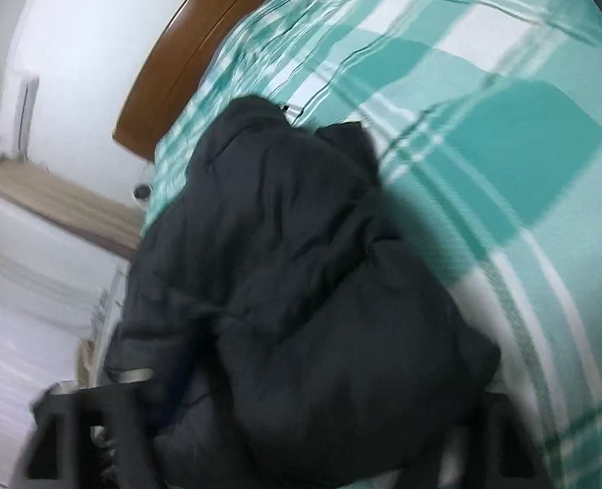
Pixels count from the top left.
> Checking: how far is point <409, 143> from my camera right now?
around 0.144 meters
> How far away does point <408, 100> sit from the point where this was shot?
around 0.158 meters
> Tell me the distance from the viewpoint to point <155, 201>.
around 1.263 meters
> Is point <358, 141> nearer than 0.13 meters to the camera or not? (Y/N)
N
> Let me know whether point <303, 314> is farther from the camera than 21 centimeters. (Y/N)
N
